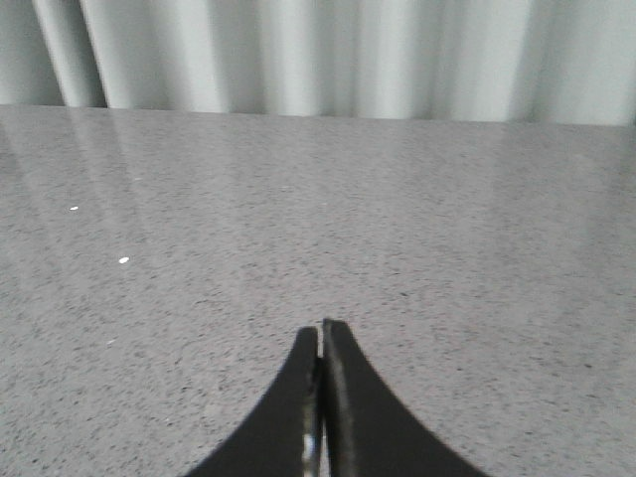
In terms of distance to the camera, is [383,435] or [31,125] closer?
[383,435]

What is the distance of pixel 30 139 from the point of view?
612 millimetres

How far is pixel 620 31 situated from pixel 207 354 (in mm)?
604

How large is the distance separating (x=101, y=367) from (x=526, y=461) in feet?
0.845

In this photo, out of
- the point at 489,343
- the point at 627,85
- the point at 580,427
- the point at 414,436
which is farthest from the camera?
the point at 627,85

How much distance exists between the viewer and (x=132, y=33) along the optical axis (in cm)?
65.6

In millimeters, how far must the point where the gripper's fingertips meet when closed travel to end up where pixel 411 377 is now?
211

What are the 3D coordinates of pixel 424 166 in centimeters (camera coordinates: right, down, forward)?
(12.4, -6.8, 55.3)

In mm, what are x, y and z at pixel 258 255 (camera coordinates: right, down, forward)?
(-47, 24, 414)

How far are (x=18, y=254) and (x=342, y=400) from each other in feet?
1.378

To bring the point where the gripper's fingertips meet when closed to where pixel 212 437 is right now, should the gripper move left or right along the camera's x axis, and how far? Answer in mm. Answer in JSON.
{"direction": "left", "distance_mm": 60}

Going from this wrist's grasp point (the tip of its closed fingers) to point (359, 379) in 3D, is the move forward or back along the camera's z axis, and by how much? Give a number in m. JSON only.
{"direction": "back", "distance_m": 0.030}

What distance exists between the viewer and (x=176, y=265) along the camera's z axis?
0.402 meters

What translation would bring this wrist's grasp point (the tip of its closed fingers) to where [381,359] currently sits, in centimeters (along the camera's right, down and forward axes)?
(4.0, 5.5, 20.5)

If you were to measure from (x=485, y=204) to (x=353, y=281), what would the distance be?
183mm

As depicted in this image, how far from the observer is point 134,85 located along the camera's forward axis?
692 millimetres

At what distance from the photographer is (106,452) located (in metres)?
0.268

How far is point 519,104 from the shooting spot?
2.173ft

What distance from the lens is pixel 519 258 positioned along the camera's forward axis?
1.350ft

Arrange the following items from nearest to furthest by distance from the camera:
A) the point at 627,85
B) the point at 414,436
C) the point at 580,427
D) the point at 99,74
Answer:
the point at 414,436, the point at 580,427, the point at 627,85, the point at 99,74

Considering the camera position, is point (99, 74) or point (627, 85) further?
point (99, 74)

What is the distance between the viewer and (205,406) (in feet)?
0.957

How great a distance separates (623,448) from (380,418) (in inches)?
10.56

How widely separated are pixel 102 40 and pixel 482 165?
0.510 m

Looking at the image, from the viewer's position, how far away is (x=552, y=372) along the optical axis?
313mm

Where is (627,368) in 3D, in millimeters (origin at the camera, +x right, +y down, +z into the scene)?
(200, 90, 316)

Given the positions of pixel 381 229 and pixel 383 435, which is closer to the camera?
pixel 383 435
